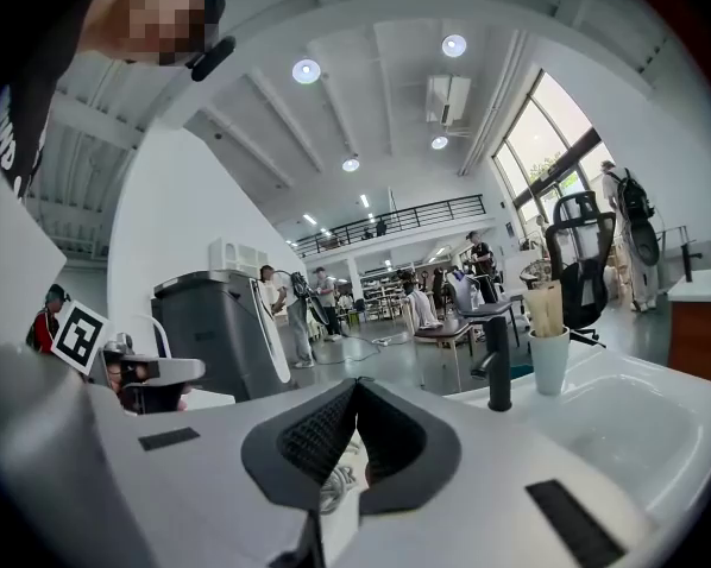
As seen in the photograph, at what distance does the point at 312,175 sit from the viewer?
603.4 centimetres

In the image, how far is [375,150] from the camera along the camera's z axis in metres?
5.57

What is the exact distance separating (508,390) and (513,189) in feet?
22.81

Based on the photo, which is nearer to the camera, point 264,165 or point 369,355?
point 369,355

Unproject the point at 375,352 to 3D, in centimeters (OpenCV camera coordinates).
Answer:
(26.7, 93.8, 234.9)

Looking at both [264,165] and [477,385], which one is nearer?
[477,385]

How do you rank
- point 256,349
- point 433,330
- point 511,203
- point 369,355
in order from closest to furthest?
point 256,349 < point 433,330 < point 369,355 < point 511,203

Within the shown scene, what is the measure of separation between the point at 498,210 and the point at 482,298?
5.58 m

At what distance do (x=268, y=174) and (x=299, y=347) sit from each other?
241.20 inches

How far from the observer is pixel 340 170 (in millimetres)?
6131

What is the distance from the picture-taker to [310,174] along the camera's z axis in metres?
5.98

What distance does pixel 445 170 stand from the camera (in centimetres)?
601.6

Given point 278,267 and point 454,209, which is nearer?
point 278,267

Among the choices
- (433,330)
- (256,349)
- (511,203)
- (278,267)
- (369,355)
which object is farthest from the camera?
(511,203)

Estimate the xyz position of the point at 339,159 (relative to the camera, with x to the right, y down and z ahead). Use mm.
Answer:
(-592, -4461, 5689)

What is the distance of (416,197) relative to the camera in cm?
650.1

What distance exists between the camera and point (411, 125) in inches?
180.49

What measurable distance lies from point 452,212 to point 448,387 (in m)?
6.67

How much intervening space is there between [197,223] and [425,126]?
6781 mm

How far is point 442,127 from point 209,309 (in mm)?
7282

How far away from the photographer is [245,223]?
2666mm

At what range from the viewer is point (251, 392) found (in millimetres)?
781

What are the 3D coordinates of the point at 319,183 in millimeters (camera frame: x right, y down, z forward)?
(-1436, -3955, 6469)
